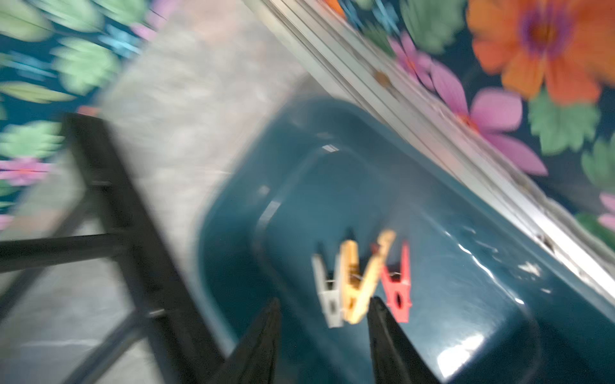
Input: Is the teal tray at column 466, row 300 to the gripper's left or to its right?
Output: right
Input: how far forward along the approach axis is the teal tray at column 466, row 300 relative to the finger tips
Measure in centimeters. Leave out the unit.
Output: 4.8
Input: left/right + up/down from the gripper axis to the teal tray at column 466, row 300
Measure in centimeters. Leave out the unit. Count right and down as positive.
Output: (11.0, 5.5)
